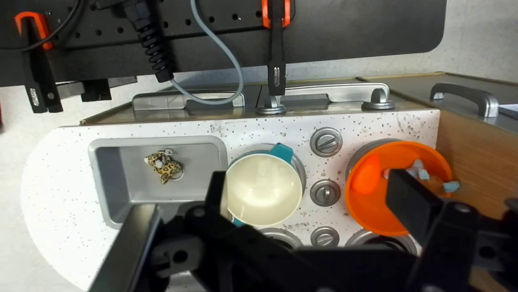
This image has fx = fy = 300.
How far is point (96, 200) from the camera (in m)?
0.60
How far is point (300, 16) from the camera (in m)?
0.32
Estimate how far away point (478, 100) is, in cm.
40.7
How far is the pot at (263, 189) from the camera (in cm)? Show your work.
Physical size: about 12.3 cm
Edge pixels: (252, 154), (274, 224)
Size in pixels = sqrt((274 - 252)^2 + (224 - 154)^2) = 73 px
Depth = focal length * physical size / size in pixels = 300 * 12.3 / 73 = 50.5 cm
